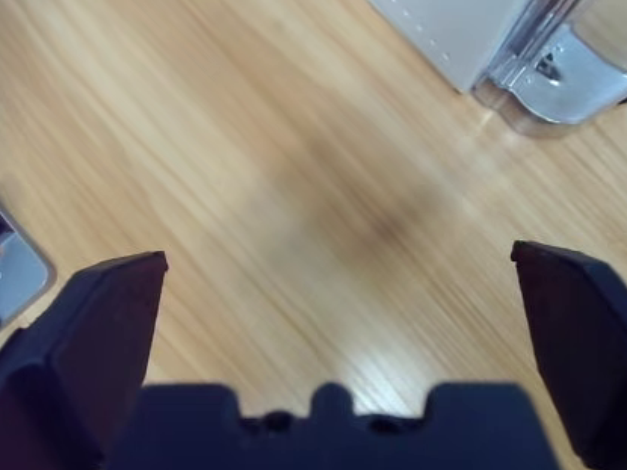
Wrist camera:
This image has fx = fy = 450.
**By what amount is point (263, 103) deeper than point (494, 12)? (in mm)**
79 mm

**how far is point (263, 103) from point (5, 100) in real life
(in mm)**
169 mm

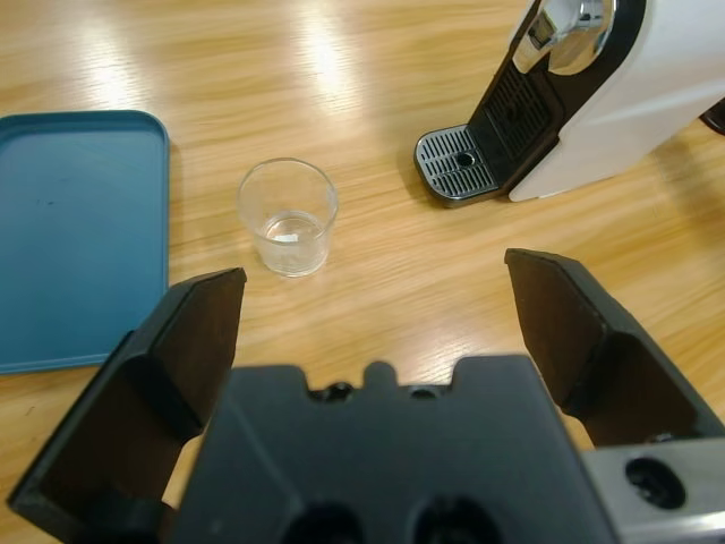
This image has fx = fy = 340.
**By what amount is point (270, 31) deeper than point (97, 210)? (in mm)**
96 mm

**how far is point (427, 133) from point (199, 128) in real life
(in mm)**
234 mm

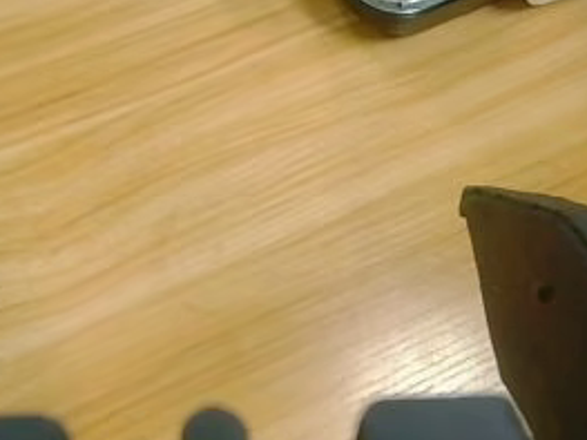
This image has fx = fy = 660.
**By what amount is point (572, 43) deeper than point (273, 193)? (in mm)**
65 mm

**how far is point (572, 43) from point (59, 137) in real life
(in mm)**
271 mm

